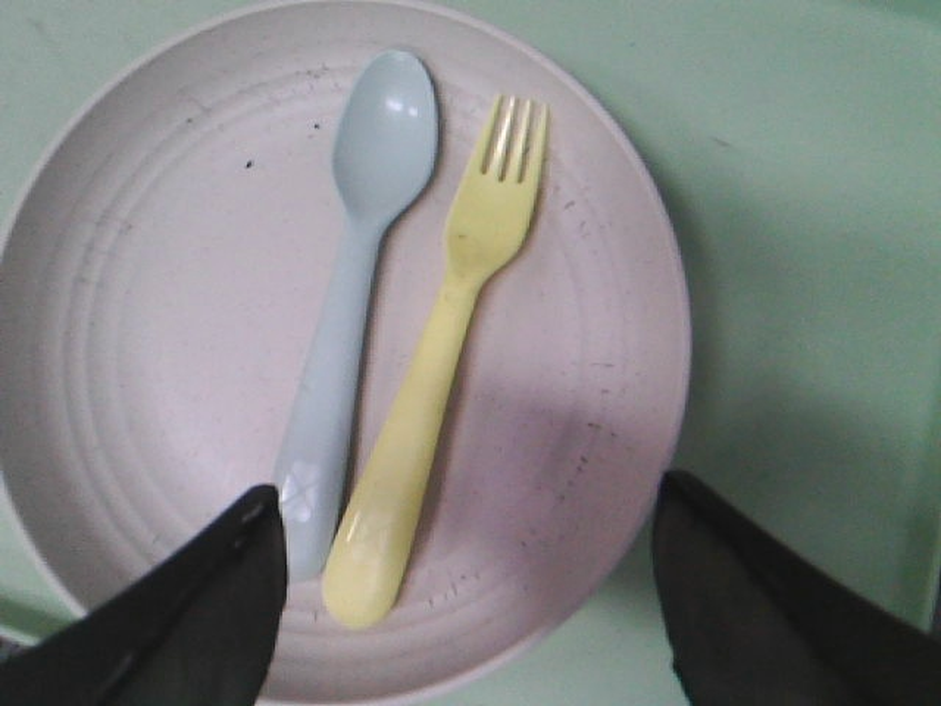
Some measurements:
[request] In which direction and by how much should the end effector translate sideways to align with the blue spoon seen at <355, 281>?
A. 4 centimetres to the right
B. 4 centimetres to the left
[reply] B
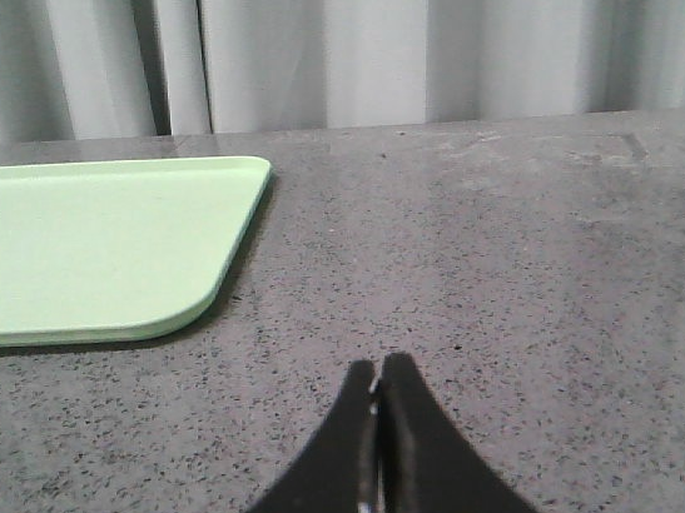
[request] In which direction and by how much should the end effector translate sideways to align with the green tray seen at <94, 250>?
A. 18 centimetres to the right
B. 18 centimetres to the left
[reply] B
